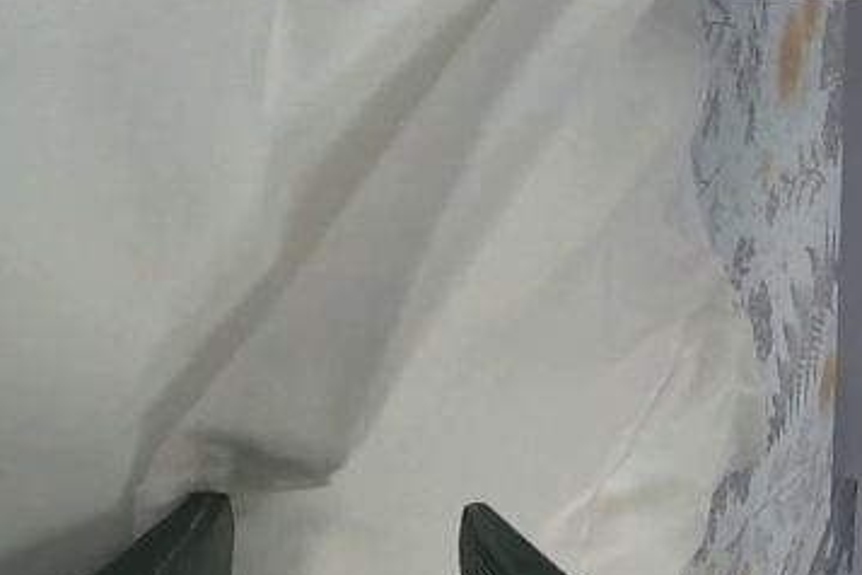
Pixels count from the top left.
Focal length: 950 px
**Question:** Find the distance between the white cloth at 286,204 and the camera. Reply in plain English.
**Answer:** From the look of it, the white cloth at 286,204 is 15.3 cm from the camera.

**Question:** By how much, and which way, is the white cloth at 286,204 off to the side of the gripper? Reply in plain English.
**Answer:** The sideways correction needed to align the end effector with the white cloth at 286,204 is 0.9 cm left.

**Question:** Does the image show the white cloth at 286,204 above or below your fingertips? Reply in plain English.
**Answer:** In the image, the white cloth at 286,204 is above the fingertips.

